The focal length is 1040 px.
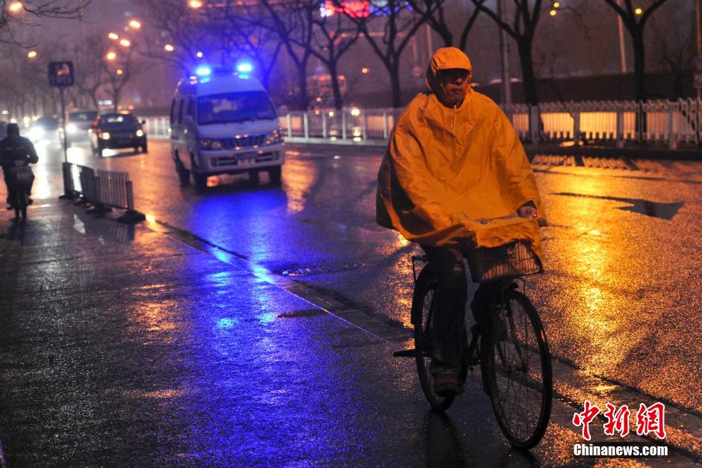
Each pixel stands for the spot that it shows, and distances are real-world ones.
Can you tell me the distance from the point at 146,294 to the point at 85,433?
4.49m

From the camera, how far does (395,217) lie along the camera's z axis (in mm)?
5457

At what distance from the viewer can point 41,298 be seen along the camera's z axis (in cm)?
1033

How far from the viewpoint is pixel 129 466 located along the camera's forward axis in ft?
17.0

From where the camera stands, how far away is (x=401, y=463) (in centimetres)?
498

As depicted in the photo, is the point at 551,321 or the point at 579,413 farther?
the point at 551,321

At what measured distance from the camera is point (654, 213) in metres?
13.9

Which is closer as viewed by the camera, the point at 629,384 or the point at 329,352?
the point at 629,384

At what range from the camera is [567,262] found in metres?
10.6

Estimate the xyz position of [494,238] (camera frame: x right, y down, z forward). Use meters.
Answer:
(0.69, 0.02, 4.96)

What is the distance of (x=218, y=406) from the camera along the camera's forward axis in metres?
6.15

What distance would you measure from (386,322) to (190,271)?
12.7 ft

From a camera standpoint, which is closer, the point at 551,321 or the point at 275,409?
the point at 275,409

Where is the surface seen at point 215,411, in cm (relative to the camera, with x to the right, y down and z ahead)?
(-79, 103, 605)

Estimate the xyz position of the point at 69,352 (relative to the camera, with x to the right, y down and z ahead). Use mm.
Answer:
(-2140, 898, 7875)

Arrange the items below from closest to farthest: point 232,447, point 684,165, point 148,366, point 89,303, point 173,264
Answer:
point 232,447
point 148,366
point 89,303
point 173,264
point 684,165

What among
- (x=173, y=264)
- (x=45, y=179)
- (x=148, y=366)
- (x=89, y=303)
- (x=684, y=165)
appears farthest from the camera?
(x=45, y=179)

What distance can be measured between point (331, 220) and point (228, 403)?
956 cm

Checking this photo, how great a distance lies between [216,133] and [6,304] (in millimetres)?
12974

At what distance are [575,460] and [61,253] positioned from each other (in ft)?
32.9

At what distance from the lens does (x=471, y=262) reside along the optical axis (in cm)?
511

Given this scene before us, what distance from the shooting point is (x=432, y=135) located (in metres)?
5.37

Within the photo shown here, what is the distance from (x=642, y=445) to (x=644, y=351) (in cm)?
196
